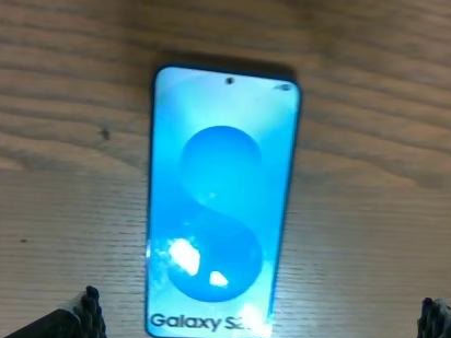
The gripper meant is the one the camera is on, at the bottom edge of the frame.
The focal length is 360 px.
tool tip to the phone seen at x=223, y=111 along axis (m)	0.11
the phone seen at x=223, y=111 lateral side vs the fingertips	left
